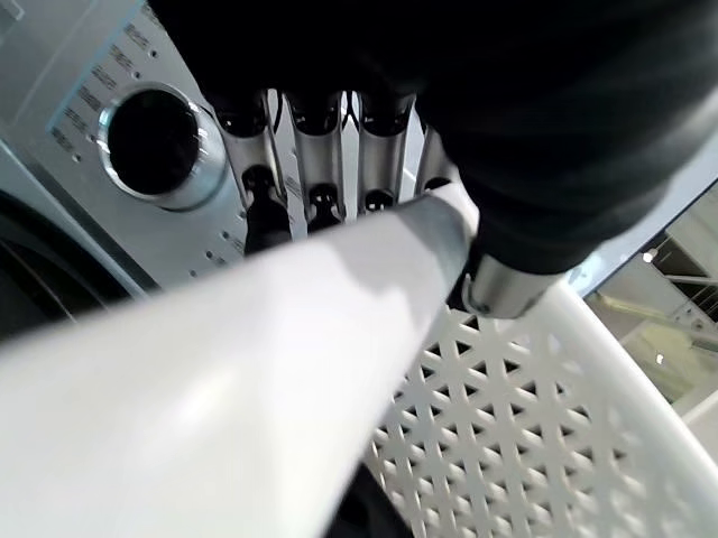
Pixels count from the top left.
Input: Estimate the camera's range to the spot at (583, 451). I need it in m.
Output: That's 0.145 m.
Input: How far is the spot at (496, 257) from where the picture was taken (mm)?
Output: Somewhere near 84 mm.
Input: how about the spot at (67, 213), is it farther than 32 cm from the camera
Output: no
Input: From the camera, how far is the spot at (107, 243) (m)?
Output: Approximately 0.234 m.
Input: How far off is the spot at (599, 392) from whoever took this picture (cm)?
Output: The camera is 13.9 cm from the spot at (599, 392).
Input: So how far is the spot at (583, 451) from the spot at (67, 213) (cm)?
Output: About 32.9 cm apart.
